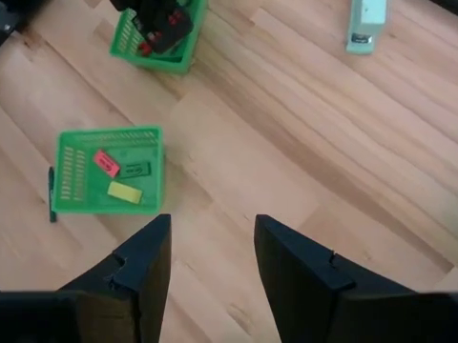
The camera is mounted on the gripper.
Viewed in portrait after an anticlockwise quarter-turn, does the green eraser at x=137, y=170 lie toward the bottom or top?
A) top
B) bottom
B)

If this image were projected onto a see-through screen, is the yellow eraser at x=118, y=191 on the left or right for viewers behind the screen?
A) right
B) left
A)

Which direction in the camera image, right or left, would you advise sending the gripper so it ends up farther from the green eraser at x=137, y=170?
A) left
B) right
B)

